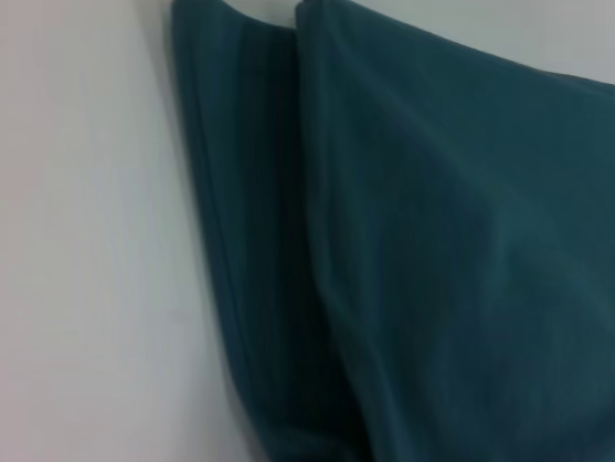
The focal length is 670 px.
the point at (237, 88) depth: 24.0cm
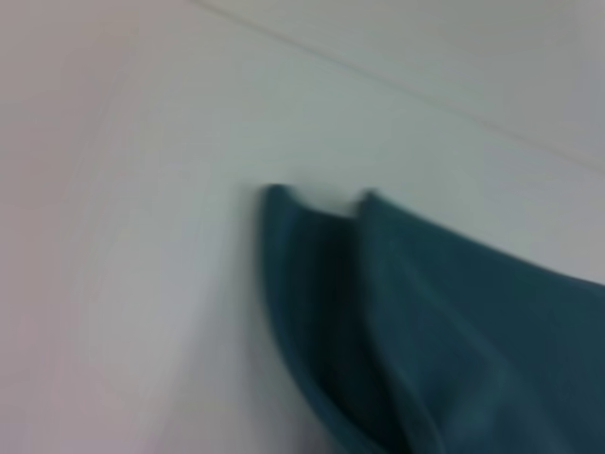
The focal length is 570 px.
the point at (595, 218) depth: 42.6cm
